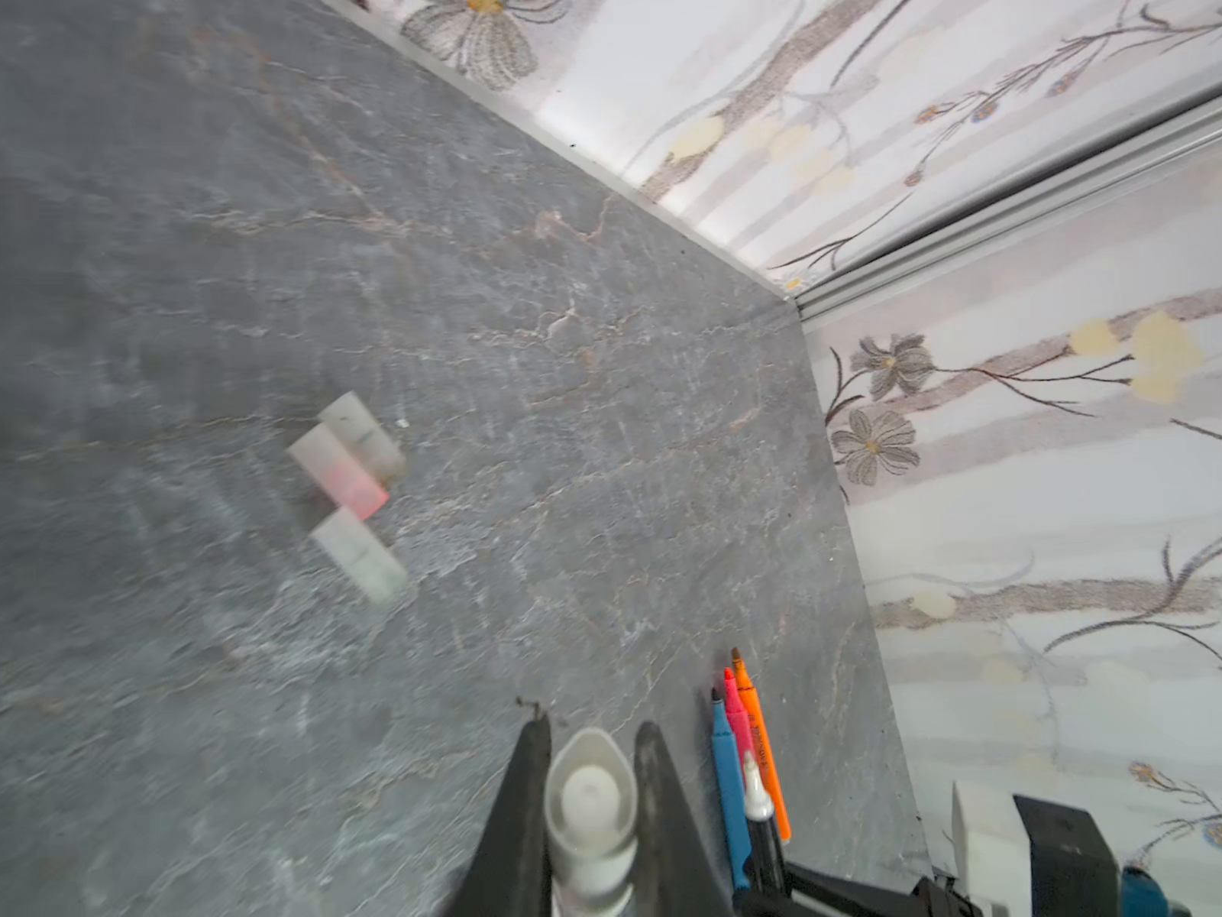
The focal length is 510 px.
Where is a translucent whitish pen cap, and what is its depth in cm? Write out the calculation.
Location: (589, 804)
Endpoints: (545, 822), (635, 822)
Span in pixels = 635 - 545 = 90 px
Actual span: about 1.2 cm
Distance = focal length * actual span / span in pixels = 510 * 1.2 / 90 = 6.8 cm
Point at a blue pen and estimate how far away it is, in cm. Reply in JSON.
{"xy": [726, 753], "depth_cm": 31.3}
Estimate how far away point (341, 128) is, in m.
0.234
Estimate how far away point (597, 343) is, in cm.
34.1
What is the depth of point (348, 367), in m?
0.210
